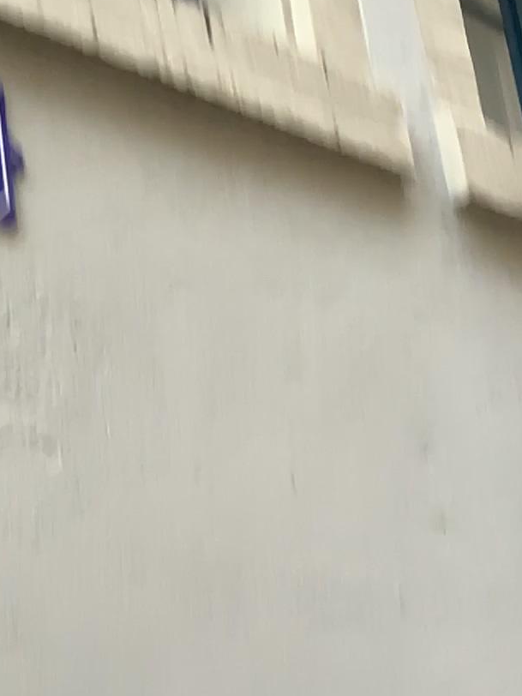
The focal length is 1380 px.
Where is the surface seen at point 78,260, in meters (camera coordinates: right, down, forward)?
(-0.19, -0.09, 1.48)

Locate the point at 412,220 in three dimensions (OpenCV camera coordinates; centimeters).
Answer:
(21, -17, 197)

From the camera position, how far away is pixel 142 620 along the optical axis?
4.46 feet

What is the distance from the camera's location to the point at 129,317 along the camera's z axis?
1.50 m

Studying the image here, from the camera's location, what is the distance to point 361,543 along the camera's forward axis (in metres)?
1.65

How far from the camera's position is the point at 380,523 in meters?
1.69

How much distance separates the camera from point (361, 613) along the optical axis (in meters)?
1.60

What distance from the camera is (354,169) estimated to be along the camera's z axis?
190cm

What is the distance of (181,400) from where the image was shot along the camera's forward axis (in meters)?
1.52

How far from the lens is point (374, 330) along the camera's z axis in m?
1.82

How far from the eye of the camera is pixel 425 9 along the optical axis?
2.23 m

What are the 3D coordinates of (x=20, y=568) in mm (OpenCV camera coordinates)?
(-226, 206, 1274)
